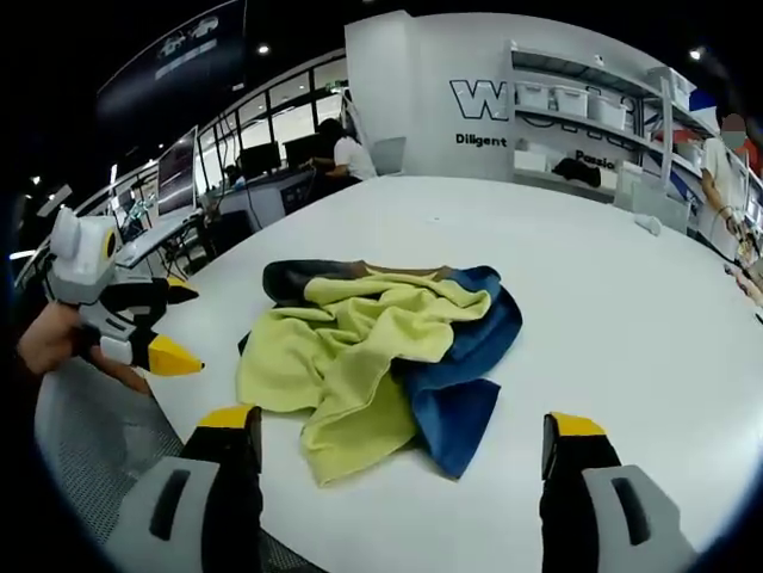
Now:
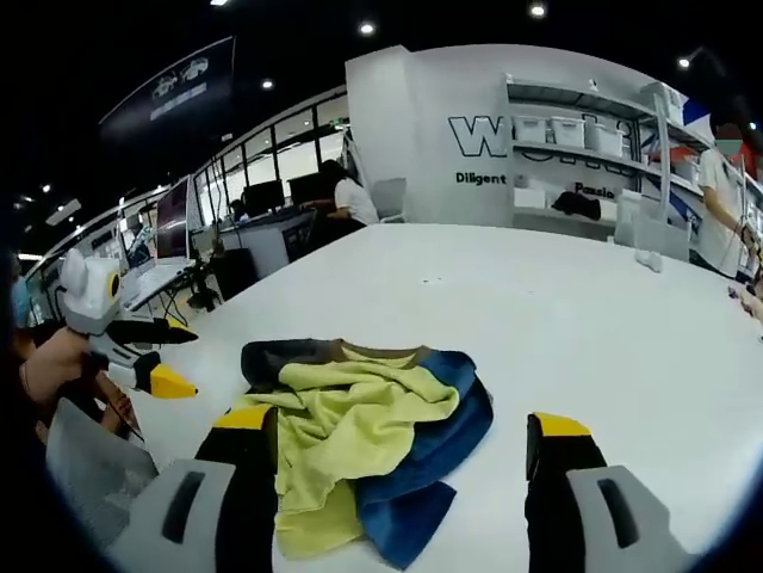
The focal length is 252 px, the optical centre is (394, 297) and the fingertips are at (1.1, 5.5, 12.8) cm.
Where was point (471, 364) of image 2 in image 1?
[495, 275]
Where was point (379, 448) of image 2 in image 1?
[422, 340]
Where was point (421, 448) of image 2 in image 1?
[459, 346]
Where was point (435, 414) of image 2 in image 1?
[469, 315]
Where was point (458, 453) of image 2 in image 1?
[494, 352]
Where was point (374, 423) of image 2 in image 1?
[413, 319]
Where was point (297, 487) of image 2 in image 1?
[336, 391]
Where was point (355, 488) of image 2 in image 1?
[403, 381]
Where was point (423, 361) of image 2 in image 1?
[448, 276]
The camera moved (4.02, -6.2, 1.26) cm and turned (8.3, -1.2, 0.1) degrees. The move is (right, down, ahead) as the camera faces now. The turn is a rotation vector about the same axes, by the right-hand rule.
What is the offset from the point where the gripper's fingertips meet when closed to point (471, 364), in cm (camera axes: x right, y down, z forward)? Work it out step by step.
Same point in image 1: (495, 275)
Lens distortion: too large to triangulate
Estimated depth ≈ 27.2 cm
Right of the camera ≈ 8.8 cm
Down from the camera ≈ 7.6 cm
From the fingertips = (right, down, depth) - fingertips = (8.8, 7.6, 27.2) - (1.1, 5.5, 12.8) = (7.7, 2.1, 14.4) cm
Would closing now pinch that exact spot? no
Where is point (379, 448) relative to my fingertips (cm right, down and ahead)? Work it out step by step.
Same point in image 1: (422, 340)
Lens distortion: too large to triangulate
Estimated depth ≈ 18.4 cm
Right of the camera ≈ -1.2 cm
Down from the camera ≈ 12.7 cm
From the fingertips = (right, down, depth) - fingertips = (-1.2, 12.7, 18.4) - (1.1, 5.5, 12.8) = (-2.3, 7.2, 5.6) cm
Would closing now pinch that exact spot? no
